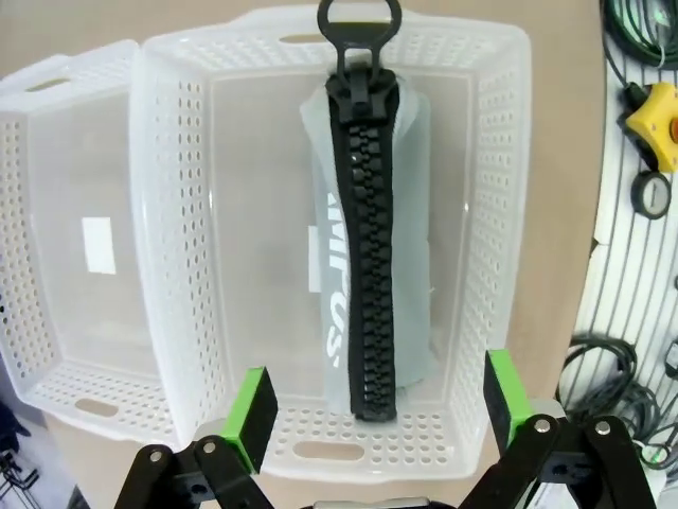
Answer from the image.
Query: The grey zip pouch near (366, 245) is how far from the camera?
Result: It's about 17.2 centimetres away.
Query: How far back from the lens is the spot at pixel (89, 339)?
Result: 32.3 centimetres, roughly.
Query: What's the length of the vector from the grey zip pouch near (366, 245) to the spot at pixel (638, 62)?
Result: Just about 42.7 centimetres.
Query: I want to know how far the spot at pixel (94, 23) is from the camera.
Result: Close to 23.9 centimetres.
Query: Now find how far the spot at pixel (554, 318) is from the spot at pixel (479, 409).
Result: I'd say 10.7 centimetres.
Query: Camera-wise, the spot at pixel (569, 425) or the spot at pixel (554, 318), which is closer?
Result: Going with the spot at pixel (569, 425).
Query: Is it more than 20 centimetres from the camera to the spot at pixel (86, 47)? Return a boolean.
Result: True
